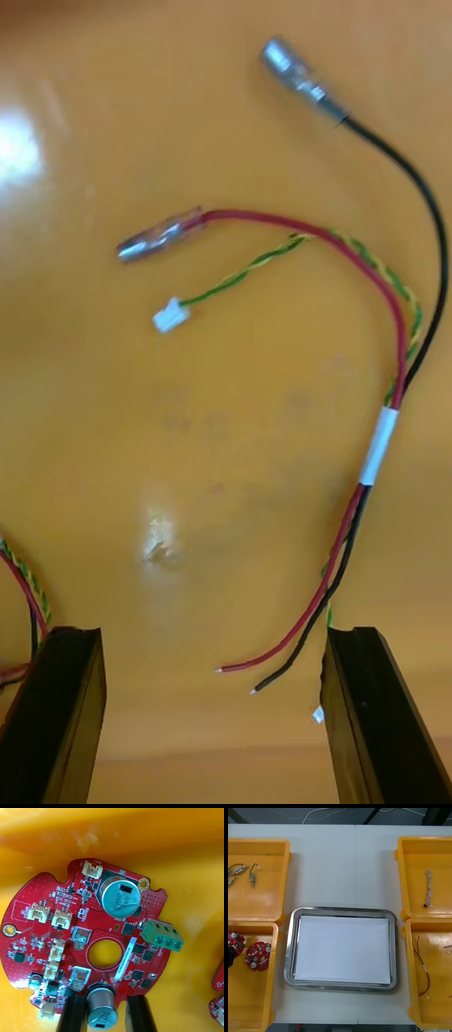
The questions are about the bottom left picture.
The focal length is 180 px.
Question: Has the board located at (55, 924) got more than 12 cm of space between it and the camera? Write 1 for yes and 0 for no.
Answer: 0

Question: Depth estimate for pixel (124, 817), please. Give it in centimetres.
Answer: 8.4 cm

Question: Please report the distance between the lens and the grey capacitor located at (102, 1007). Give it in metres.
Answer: 0.094 m

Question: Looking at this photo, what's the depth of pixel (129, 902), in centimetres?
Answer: 7.5 cm

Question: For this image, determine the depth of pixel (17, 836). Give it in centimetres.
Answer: 8.3 cm

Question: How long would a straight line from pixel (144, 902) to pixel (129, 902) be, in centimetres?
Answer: 2.3 cm

